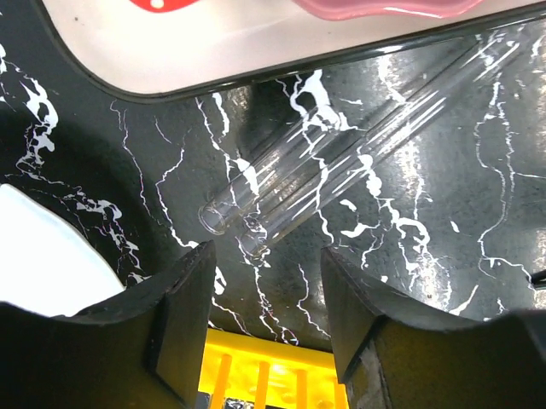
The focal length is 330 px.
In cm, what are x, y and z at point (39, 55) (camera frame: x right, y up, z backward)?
(-12.5, 8.1, -17.5)

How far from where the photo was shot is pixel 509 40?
0.504 ft

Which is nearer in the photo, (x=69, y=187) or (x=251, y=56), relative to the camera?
(x=251, y=56)

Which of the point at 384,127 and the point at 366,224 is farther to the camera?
the point at 366,224

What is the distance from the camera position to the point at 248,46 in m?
0.15

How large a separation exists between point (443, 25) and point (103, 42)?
0.509 feet

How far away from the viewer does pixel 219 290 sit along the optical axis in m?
0.25

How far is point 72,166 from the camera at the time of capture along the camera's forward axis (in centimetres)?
20.8

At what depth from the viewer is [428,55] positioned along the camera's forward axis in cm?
15.9

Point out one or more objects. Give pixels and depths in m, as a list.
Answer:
- white plate (34, 256): 0.231 m
- strawberry tray (213, 51): 0.158 m

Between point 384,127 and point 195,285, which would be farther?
point 384,127

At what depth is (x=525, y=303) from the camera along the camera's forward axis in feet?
0.78

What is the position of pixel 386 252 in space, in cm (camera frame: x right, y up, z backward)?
(7.5, -3.0, -22.3)

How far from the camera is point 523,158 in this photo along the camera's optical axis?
0.598 feet

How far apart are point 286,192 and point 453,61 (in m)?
0.11

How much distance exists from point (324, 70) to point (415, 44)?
43 millimetres

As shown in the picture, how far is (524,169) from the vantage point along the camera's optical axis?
0.609ft

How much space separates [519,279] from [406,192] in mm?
110
